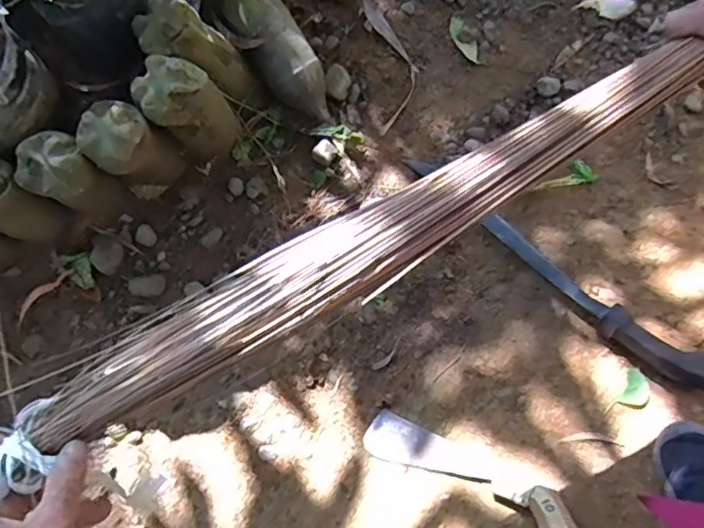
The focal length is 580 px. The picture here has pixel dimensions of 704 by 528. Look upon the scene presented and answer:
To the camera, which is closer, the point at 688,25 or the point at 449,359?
the point at 688,25

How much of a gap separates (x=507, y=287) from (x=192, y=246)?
0.473m

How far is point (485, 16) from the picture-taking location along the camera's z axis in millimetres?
998

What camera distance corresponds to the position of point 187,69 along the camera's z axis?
738mm

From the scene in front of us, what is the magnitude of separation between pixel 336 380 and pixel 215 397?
0.169 meters

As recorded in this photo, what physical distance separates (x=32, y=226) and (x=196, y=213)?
221mm

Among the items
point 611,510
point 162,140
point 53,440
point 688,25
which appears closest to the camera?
point 53,440

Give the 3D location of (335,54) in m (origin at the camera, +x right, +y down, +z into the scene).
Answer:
(-0.028, -0.355, 0.982)

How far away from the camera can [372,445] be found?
2.501ft

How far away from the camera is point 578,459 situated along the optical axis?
0.720 m

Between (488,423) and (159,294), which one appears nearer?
(488,423)

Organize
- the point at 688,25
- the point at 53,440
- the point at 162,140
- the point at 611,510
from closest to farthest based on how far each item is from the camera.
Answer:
1. the point at 53,440
2. the point at 688,25
3. the point at 611,510
4. the point at 162,140

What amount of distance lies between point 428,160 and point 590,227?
27.1cm

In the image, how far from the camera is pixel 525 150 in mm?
466

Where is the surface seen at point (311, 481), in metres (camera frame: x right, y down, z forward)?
(-0.052, 0.283, 0.753)

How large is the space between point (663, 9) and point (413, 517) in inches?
37.00

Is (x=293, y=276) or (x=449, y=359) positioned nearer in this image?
(x=293, y=276)

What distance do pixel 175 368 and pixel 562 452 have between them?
0.518 m

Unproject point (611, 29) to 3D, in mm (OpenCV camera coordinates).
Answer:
(446, -402, 990)

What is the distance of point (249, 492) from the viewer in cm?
75.7

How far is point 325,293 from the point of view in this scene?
443 mm

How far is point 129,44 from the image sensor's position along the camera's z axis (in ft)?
2.538

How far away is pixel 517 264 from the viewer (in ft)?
2.800
